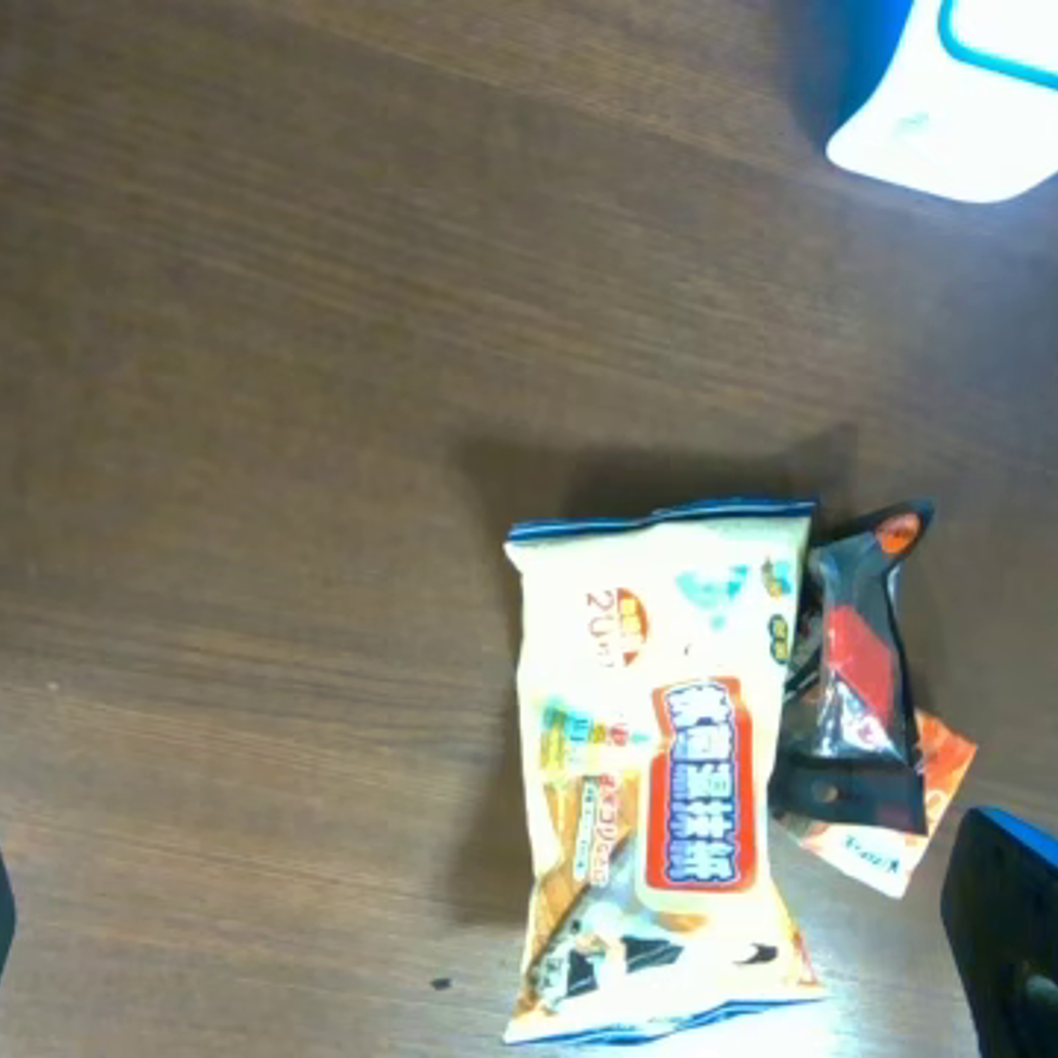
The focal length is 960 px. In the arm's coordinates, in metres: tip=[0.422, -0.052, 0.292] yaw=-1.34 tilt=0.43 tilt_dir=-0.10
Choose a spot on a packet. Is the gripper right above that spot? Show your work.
Packet: pixel (662, 953)
Spot straight below the gripper: (374, 578)
Error right in the picture ≈ 0.108 m
Error up in the picture ≈ -0.139 m
Picture right, in the arm's axes = (cos(yaw), sin(yaw)) = (cos(-1.34), sin(-1.34)) = (0.229, -0.973)
Picture up, in the arm's axes = (-sin(yaw), cos(yaw)) = (0.973, 0.229)
Move = error right × picture right + error up × picture up = 0.108 × (0.229, -0.973) + (-0.139) × (0.973, 0.229) = (-0.111, -0.137) m
New position = tip + move = (0.422, -0.052) + (-0.111, -0.137) = (0.311, -0.189) m
Length of the move = √((-0.111)² + (-0.137)²) = 0.176 m
Lined up (within 0.02 m)? 0.176 ≥ 0.02, so no
